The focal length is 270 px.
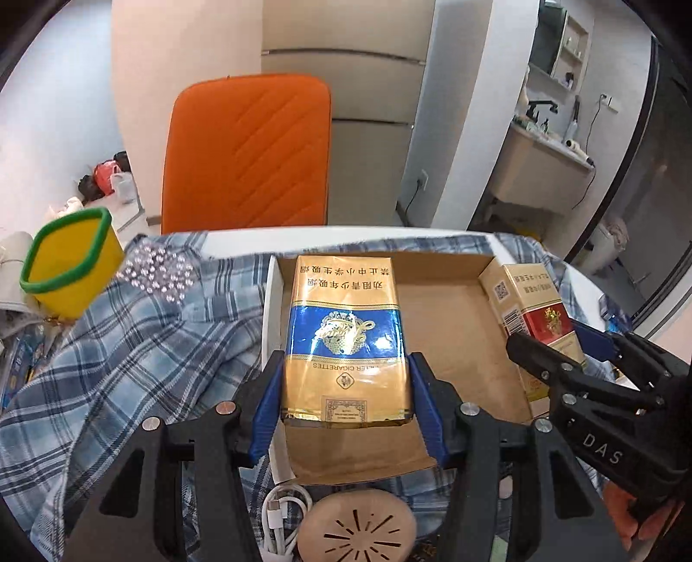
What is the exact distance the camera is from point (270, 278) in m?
0.21

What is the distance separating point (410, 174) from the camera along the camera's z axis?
4.575 feet

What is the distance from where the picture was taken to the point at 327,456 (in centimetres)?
16.6

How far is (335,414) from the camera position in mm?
94

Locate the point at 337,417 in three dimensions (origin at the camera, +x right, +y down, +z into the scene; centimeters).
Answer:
(-0.3, 4.9, 9.3)

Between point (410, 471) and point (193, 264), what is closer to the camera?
point (410, 471)

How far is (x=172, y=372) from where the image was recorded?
0.571ft

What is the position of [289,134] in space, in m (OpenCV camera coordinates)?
(-0.091, -0.256, 0.381)

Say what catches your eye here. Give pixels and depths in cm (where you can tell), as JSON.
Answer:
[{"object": "shallow cardboard box", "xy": [446, 311], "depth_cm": 25.8}, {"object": "yellow cup", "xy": [72, 260]}, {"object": "orange chair", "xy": [247, 151], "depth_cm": 41.0}, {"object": "blue plaid shirt", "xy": [130, 346], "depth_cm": 16.3}]

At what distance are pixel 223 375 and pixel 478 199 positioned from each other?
1.32 metres

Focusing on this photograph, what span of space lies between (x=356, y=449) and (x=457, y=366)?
0.12m

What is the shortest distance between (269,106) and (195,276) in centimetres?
31.3

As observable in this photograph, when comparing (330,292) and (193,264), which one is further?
(193,264)

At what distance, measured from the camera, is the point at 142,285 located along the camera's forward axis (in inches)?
8.24

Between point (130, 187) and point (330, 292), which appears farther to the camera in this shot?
point (130, 187)

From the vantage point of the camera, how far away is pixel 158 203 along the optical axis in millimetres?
1332

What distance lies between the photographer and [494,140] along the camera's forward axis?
0.89 meters

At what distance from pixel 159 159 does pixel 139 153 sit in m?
0.15
